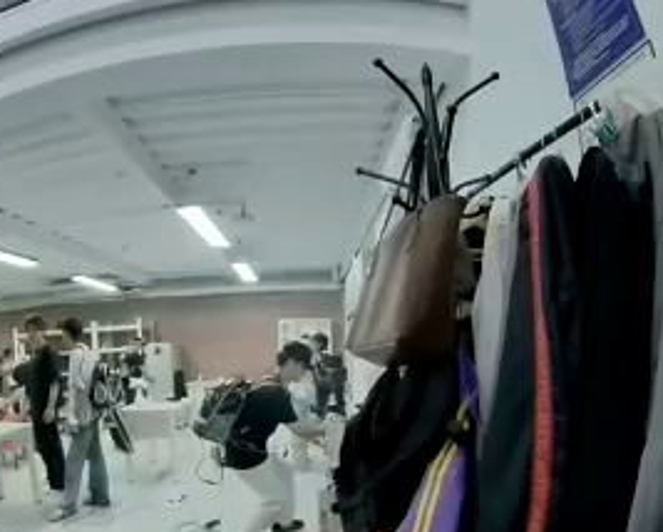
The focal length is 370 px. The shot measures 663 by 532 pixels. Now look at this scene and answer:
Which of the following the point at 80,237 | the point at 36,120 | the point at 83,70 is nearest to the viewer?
the point at 83,70

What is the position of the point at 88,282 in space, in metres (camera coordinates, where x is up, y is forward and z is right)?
(-0.046, 4.287, -3.016)

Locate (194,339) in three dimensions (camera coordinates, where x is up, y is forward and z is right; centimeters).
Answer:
(-81.9, 430.3, -164.1)

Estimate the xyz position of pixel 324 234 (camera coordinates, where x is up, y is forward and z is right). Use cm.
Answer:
(37.2, 460.8, -8.8)

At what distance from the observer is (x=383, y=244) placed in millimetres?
827

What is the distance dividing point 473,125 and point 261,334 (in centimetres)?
340.9

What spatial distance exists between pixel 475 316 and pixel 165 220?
3.854 meters

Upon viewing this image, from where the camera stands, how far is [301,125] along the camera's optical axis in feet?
8.680

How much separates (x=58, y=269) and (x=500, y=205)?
4998 millimetres

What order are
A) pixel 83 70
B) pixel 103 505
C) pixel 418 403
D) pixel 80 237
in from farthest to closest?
pixel 80 237, pixel 103 505, pixel 83 70, pixel 418 403

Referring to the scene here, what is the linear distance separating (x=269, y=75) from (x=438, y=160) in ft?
4.305

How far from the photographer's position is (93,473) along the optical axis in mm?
2665

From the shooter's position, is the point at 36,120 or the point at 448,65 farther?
the point at 36,120

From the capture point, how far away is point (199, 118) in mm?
2453

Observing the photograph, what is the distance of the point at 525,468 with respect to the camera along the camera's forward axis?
1.563 feet

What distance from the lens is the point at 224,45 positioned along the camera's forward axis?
5.239 ft

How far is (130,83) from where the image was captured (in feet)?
5.638

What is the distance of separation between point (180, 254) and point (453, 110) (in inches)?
167.40

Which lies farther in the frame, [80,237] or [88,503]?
[80,237]

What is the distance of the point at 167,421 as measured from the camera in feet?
11.120

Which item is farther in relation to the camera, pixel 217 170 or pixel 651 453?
pixel 217 170

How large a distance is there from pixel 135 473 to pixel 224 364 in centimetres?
161.6

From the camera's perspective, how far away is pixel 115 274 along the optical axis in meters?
4.299
